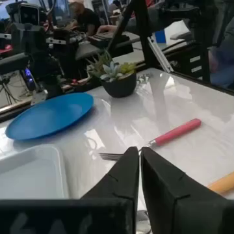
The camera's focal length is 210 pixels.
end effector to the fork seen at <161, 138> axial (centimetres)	20
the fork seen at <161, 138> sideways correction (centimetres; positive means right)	+5
